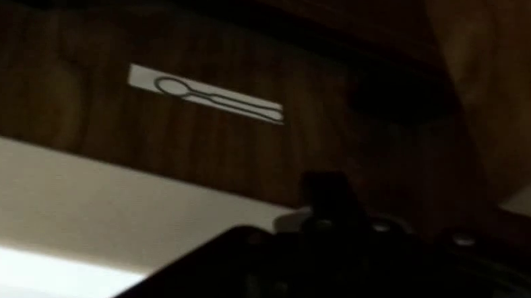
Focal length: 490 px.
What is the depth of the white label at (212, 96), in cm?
21.7
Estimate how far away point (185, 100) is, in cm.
20.9
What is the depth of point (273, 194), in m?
0.20
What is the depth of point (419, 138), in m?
0.25
